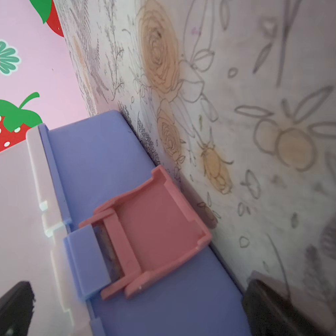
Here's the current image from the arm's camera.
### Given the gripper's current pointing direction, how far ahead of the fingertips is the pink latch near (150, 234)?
3.2 cm.

